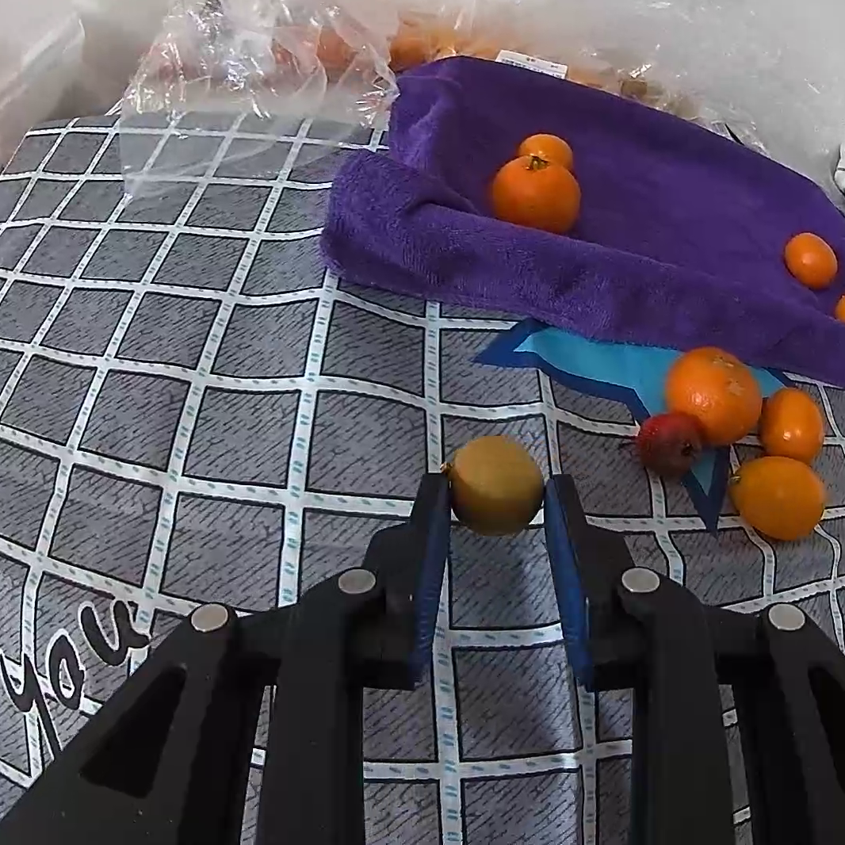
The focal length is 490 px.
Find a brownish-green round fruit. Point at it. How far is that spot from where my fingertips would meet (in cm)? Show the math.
Where the fingertips would meet: at (494, 491), depth ≈ 13.1 cm
Brownish-green round fruit: at (496, 481), depth ≈ 11.4 cm
Ahead = object depth - fingertip depth = 11.4 - 13.1 = -1.7 cm
Right of the fingertips ≈ 0.0 cm
Down from the fingertips ≈ -0.7 cm
Distance = sqrt(ahead^2 + right^2 + down^2) = sqrt((-1.7)^2 + 0.0^2 + (-0.7)^2) = 1.8 cm
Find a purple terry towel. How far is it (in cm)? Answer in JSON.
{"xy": [651, 223], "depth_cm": 27.1}
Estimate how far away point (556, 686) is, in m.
0.113
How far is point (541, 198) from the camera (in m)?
0.206
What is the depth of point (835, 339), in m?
0.212
